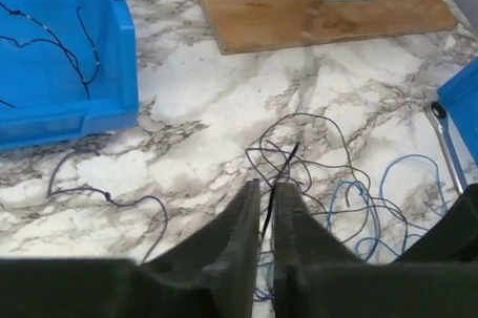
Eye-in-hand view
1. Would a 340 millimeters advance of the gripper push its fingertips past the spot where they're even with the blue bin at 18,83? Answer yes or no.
yes
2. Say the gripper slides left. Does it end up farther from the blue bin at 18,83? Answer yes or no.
no
